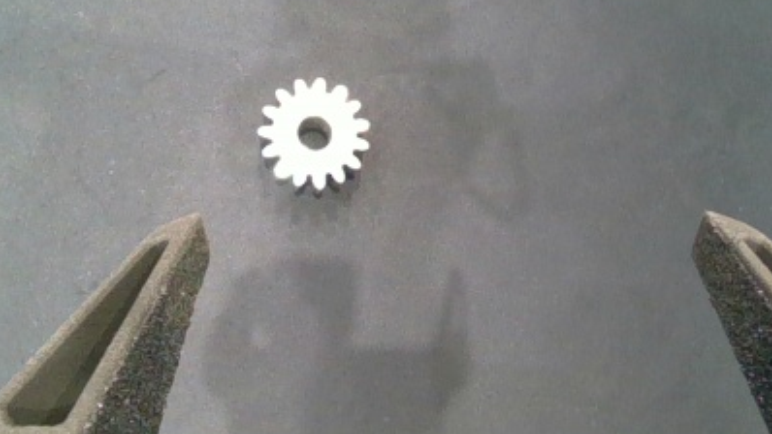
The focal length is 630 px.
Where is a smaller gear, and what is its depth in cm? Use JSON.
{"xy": [313, 134], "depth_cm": 31.1}
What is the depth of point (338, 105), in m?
0.29
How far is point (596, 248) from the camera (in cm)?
34.1
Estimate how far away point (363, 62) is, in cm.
31.6
